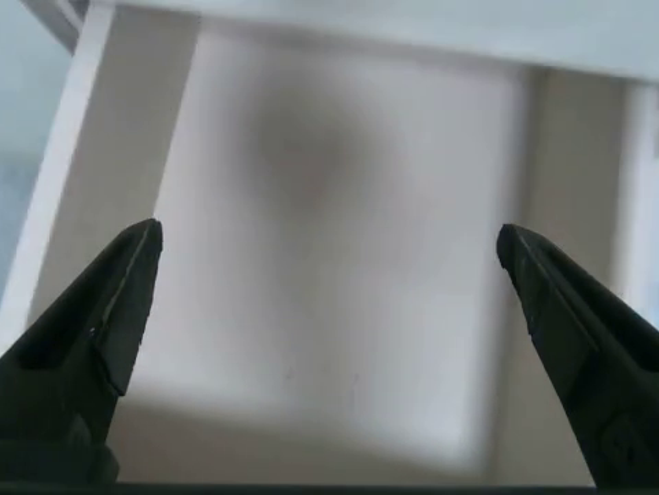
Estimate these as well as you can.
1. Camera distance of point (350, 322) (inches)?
15.9 in.
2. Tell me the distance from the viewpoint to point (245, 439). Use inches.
15.3 in.
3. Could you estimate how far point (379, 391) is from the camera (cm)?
39.7 cm.
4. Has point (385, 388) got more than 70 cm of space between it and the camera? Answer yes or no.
No.
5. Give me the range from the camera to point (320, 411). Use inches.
15.6 in.
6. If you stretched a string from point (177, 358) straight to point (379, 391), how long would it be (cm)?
18.4 cm.
